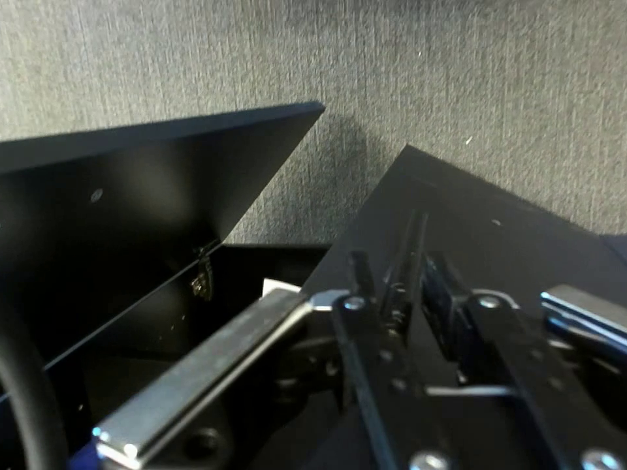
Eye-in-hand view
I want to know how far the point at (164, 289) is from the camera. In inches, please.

28.6in.

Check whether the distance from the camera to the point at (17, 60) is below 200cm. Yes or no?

Yes.

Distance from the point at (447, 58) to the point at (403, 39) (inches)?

3.2in.

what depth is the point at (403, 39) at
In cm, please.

81.0cm.

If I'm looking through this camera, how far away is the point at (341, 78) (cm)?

85.6cm.

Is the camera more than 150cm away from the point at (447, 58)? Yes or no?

No.

